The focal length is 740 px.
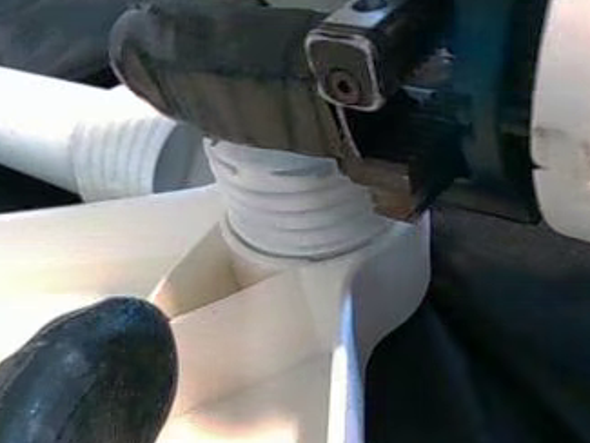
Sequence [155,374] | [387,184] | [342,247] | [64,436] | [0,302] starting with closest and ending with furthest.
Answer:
[64,436] < [155,374] < [387,184] < [342,247] < [0,302]

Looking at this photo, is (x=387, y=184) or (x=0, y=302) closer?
(x=387, y=184)

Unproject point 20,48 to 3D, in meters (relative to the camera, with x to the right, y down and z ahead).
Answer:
(-0.136, -0.085, 0.384)

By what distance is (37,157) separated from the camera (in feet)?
0.91

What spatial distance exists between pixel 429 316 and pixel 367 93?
0.11 meters

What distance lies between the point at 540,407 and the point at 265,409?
0.07m

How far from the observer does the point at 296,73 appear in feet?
0.41

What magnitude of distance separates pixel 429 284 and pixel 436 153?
0.09 m

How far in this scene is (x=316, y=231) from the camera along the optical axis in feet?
0.58

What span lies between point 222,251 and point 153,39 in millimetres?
67

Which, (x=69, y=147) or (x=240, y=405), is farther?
(x=69, y=147)

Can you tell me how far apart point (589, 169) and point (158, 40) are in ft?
0.29

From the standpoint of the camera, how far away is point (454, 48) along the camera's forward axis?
11.1 centimetres

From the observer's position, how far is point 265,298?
0.18 meters

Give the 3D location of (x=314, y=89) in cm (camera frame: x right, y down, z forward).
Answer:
(0.3, -2.1, 12.3)

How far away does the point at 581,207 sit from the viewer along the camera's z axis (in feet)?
0.35

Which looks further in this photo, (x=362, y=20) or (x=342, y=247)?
(x=342, y=247)

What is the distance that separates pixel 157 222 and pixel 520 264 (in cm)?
10.5

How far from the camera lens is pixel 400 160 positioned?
0.12 metres

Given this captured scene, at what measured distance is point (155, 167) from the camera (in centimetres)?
23.9

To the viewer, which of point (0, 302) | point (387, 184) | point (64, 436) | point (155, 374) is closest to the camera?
point (64, 436)

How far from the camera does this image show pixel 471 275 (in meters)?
0.21

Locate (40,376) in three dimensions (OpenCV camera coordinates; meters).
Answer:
(-0.025, 0.015, 0.072)
